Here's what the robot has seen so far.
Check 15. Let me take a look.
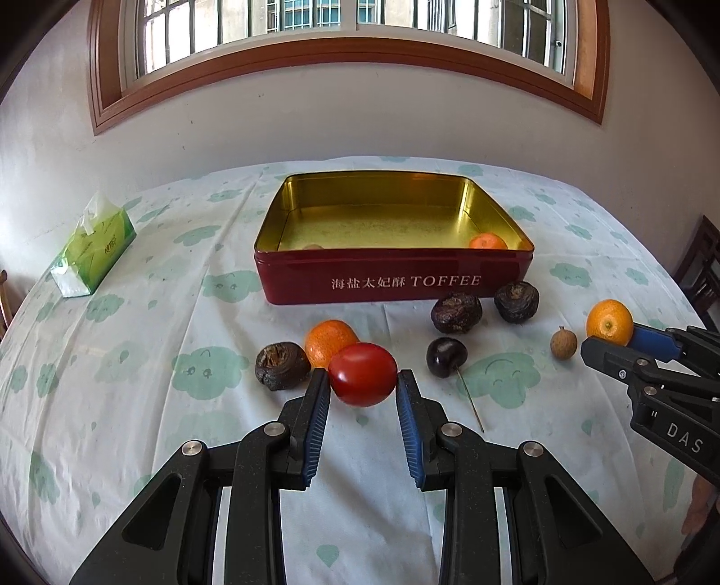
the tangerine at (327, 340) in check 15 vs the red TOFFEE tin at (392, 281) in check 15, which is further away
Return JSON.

{"value": "red TOFFEE tin"}

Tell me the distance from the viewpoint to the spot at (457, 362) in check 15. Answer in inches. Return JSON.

{"value_in": 7}

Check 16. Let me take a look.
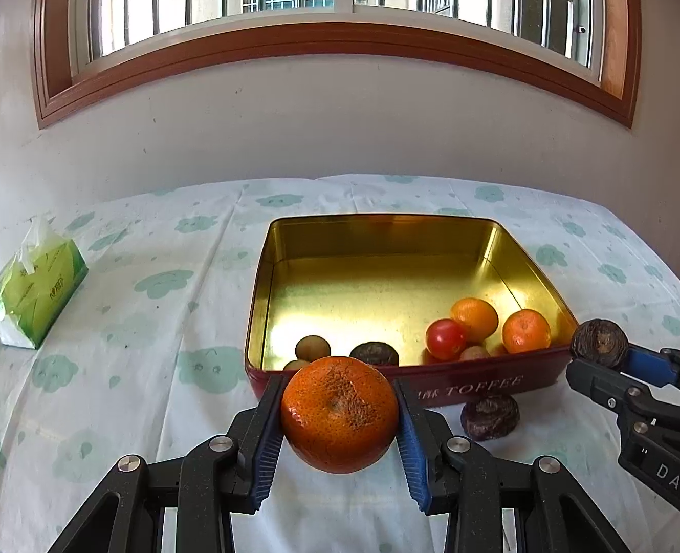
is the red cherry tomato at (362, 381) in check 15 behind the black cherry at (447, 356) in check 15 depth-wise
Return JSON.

{"value": false}

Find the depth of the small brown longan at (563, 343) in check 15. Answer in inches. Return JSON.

{"value_in": 7}

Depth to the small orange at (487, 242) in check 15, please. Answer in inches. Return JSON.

{"value_in": 9}

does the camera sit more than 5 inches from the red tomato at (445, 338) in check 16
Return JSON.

{"value": true}

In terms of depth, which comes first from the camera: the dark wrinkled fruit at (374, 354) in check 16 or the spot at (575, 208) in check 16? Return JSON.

{"value": "dark wrinkled fruit at (374, 354) in check 16"}

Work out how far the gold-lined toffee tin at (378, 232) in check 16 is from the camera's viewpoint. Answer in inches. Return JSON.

{"value_in": 12}

